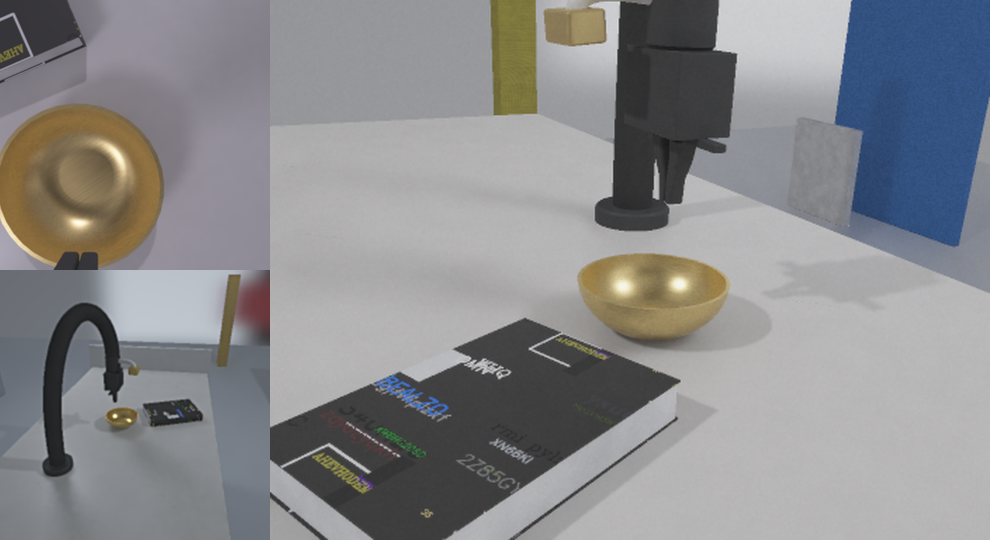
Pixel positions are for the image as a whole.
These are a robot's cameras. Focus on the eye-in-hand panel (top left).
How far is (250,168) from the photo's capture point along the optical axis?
22.9cm

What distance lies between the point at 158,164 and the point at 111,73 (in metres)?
0.090

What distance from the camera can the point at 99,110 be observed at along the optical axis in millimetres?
177

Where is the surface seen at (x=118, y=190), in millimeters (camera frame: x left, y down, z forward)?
(14, 49, 221)

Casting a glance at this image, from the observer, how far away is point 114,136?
0.209 m

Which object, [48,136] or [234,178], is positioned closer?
[48,136]

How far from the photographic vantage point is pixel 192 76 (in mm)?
220

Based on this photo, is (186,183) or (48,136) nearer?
(48,136)

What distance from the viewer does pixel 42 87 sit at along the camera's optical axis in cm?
21.5

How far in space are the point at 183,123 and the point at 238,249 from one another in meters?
0.128

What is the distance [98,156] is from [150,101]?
0.066 m

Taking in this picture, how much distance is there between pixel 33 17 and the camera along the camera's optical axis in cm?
18.2

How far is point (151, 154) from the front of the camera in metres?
0.186

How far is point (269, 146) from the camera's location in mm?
228

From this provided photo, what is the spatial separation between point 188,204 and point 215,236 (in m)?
0.039

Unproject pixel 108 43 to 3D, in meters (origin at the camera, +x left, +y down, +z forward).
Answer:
(0.023, -0.078, 0.214)
